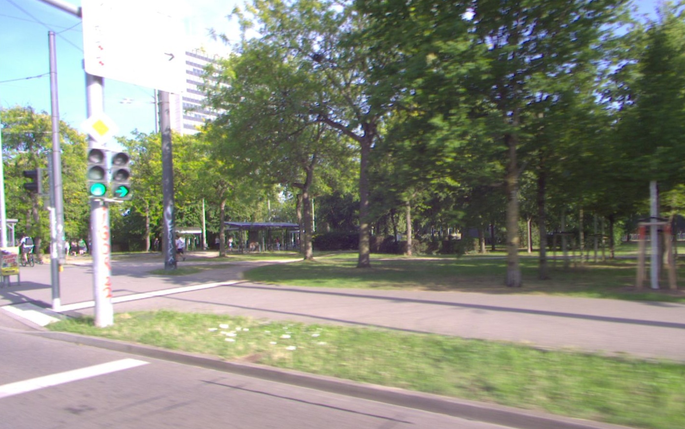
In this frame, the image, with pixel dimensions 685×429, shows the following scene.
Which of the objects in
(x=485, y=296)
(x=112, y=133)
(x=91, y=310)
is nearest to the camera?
(x=112, y=133)

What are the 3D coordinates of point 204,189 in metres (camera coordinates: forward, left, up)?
(37.39, 10.29, 1.78)

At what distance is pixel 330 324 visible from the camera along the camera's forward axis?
7602 millimetres

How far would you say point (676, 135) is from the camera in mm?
9273

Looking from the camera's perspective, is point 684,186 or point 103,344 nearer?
point 103,344

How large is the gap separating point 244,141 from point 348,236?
39.6m

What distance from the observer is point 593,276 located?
46.7 ft

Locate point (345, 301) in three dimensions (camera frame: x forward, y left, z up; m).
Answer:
(10.01, -0.09, -1.76)

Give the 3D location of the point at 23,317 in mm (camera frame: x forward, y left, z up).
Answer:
(10663, 6711, -2115)

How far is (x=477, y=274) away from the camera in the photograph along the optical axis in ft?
52.8

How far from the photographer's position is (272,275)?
17652mm

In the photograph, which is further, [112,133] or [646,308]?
[112,133]

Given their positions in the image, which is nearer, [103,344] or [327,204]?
[103,344]

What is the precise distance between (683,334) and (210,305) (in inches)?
345

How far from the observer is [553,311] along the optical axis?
25.4ft

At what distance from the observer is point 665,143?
959 cm

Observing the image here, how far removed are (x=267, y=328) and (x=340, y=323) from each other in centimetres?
117

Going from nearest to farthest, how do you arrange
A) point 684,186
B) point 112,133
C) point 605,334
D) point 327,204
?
point 605,334 < point 112,133 < point 684,186 < point 327,204

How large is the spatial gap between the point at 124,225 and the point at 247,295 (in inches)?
2697

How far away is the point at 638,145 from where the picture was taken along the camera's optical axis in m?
9.58

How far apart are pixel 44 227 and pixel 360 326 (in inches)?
1492

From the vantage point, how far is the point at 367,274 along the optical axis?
17044 mm

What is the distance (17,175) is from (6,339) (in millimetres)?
33794
